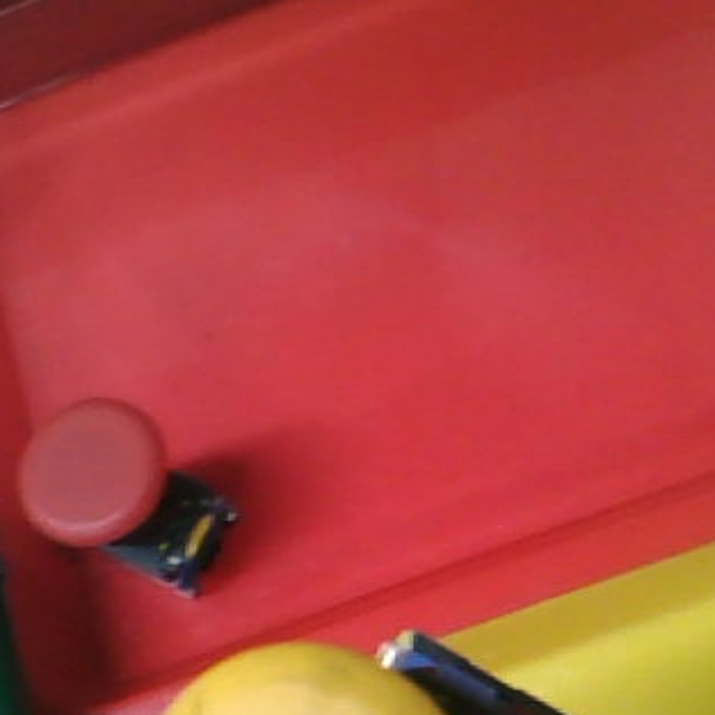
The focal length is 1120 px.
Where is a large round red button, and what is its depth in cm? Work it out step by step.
Position in the image: (92, 474)
Opposite edges: (19, 472), (165, 472)
Apparent size = 165 − 19 = 146 px
True size ≈ 3.7 cm
Distance from the camera = focal length × true size ÷ apparent size = 1120 × 3.7 ÷ 146 = 28.4 cm
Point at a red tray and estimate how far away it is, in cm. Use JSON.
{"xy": [521, 286], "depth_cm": 35.6}
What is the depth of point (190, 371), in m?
0.37
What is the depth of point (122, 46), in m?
0.40
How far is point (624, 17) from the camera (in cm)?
37.6
